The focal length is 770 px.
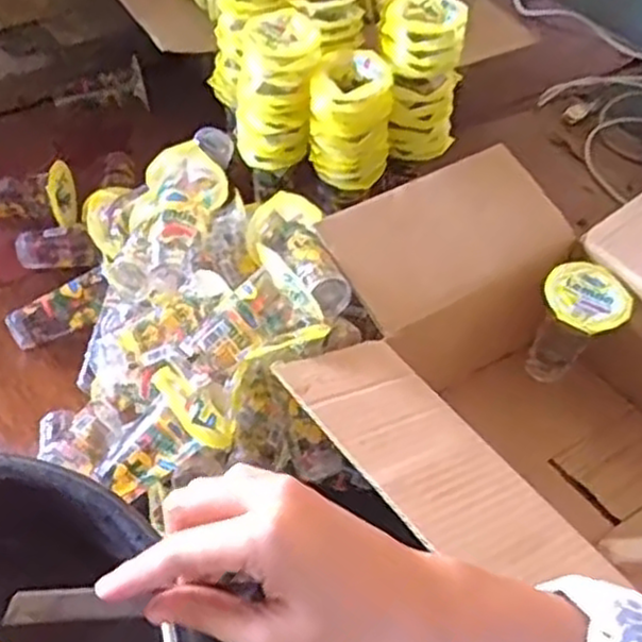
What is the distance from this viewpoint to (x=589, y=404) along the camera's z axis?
2.558ft

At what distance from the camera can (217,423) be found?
599 mm

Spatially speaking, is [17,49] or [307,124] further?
[17,49]

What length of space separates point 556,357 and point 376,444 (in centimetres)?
31.7

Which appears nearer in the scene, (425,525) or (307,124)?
(425,525)

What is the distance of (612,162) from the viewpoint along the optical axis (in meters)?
1.10

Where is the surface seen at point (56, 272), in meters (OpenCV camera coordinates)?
(-0.298, -0.054, 0.854)

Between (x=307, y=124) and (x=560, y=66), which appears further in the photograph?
(x=560, y=66)

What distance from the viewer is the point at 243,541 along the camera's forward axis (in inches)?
10.53

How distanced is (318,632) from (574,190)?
86.6 cm

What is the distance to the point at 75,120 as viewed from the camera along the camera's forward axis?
1.05 m

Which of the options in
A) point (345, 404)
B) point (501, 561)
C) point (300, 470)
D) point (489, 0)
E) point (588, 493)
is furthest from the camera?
point (489, 0)

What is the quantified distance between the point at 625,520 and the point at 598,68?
0.83 m

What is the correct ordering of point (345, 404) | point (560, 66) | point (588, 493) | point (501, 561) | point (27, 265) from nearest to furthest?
point (501, 561) → point (345, 404) → point (588, 493) → point (27, 265) → point (560, 66)

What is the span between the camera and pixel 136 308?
2.163ft

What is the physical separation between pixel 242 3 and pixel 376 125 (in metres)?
0.18

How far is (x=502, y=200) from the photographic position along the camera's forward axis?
756 millimetres

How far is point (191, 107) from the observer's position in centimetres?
103.5

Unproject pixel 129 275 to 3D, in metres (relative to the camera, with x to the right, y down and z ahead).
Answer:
(-0.169, -0.040, 0.671)

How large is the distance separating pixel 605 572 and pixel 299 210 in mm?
404

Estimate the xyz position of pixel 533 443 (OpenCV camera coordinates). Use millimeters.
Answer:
(201, 117, 738)

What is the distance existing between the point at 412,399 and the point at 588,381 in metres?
0.28

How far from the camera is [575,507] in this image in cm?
70.3
